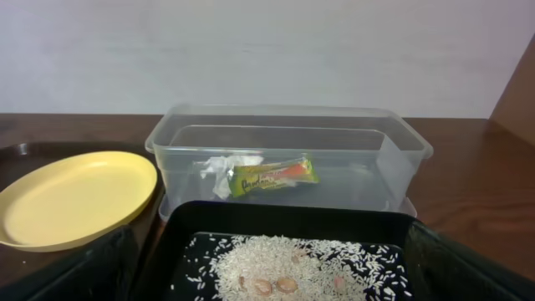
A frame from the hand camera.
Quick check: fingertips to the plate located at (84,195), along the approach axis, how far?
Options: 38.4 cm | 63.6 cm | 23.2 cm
23.2 cm
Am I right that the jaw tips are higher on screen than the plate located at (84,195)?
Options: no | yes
no
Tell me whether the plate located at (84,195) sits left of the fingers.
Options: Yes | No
Yes
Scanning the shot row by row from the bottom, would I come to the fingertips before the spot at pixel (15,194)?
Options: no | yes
yes
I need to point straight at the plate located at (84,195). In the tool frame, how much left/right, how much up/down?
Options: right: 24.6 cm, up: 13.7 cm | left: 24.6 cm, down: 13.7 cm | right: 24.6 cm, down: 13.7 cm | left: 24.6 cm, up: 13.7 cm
left: 24.6 cm, down: 13.7 cm
